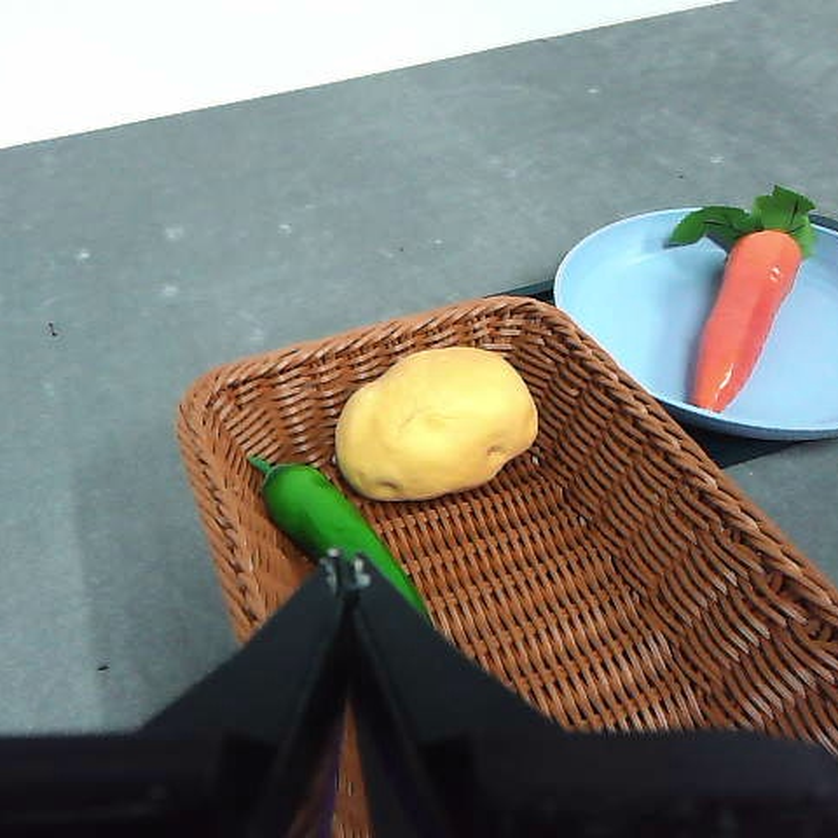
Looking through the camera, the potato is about 332 mm away.
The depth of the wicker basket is 338 mm.
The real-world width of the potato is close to 88 mm.
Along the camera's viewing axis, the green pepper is 330 mm out.
